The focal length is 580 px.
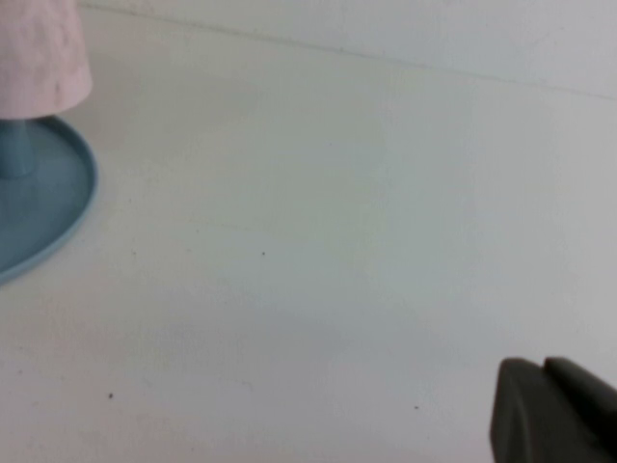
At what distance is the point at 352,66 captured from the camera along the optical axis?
1.803 feet

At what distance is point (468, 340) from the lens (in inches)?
12.72

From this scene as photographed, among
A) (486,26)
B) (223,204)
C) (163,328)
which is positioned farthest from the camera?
(486,26)

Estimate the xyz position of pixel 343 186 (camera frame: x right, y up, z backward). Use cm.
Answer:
(2.6, 4.0, -40.7)

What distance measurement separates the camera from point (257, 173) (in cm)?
39.9

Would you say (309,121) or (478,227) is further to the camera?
(309,121)

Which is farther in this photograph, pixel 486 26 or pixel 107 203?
pixel 486 26

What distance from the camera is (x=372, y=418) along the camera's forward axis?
27.5cm

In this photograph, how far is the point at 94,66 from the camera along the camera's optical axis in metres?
0.46

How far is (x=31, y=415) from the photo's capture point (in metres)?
0.24

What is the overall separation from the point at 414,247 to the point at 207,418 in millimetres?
176

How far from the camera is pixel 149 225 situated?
0.34 metres

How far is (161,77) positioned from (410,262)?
254 mm

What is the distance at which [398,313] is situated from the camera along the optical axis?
0.33m

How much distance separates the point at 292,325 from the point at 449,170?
20.9 cm

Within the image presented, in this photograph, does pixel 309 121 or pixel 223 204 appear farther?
pixel 309 121

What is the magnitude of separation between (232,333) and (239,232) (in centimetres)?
7.6

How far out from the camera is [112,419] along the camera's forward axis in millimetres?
251

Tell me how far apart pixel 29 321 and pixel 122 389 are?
2.31 inches

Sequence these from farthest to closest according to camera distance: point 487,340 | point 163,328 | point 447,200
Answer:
point 447,200 → point 487,340 → point 163,328

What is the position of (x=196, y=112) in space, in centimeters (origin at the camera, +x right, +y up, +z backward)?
(-8.3, 9.9, -44.1)

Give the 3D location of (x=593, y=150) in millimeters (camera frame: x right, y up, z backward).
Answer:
(250, 81, -516)

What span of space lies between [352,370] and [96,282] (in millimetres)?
139
